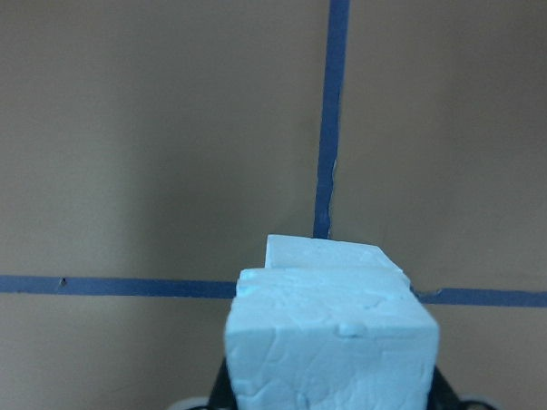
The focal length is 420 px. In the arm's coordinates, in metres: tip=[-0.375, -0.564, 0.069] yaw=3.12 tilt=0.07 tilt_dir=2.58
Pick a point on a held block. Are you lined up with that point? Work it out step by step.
Held block: at (331, 355)
Where the gripper would land: (325, 370)
Gap right in the image ≈ -0.001 m
Gap up in the image ≈ 0.022 m
Image right, in the arm's axes = (cos(yaw), sin(yaw)) = (cos(3.12), sin(3.12)) = (-1.000, 0.022)
Image up, in the arm's axes = (-sin(yaw), cos(yaw)) = (-0.022, -1.000)
Move = gap right × image right + gap up × image up = -0.001 × (-1.000, 0.022) + 0.022 × (-0.022, -1.000) = (0.001, -0.022) m
Target = tip + move = (-0.375, -0.564) + (0.001, -0.022) = (-0.374, -0.586) m
Distance to move = √(0.001² + (-0.022)²) = 0.022 m
Lined up (within 0.02 m)? 0.022 ≥ 0.02, so no
